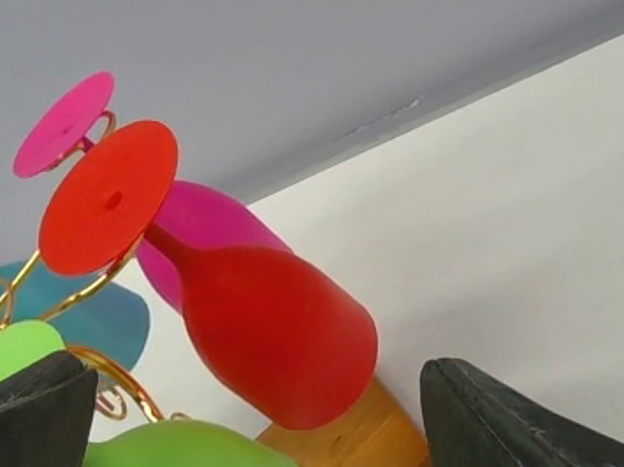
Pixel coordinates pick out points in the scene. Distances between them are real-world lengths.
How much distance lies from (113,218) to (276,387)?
0.385 feet

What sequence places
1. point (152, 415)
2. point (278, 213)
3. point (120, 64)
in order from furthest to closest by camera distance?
point (278, 213)
point (120, 64)
point (152, 415)

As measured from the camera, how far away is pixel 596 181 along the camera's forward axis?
56.8cm

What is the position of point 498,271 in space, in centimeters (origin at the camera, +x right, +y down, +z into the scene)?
(15.0, 3.1, 57.0)

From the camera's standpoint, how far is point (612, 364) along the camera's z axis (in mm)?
480

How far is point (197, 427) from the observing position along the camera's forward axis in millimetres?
312

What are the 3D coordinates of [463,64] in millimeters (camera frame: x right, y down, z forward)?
(146, -164, 695)

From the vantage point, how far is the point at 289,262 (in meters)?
0.338

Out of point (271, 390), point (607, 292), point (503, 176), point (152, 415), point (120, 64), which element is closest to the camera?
point (271, 390)

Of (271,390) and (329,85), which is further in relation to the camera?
(329,85)

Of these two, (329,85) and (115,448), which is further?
(329,85)

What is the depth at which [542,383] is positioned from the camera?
49.8 centimetres

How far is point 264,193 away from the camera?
2.662 ft

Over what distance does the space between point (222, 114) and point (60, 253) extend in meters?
0.484

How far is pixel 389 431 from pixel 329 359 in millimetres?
207

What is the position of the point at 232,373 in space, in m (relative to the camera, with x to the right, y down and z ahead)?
(-0.038, 0.068, 0.329)

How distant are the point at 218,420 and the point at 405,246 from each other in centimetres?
23.9

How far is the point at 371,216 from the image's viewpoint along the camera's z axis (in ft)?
2.234

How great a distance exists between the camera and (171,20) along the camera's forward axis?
64.1 centimetres

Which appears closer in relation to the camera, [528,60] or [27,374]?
[27,374]

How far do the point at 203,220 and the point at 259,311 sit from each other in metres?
0.106

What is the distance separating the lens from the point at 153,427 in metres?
0.304

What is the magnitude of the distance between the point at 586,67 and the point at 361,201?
0.767ft
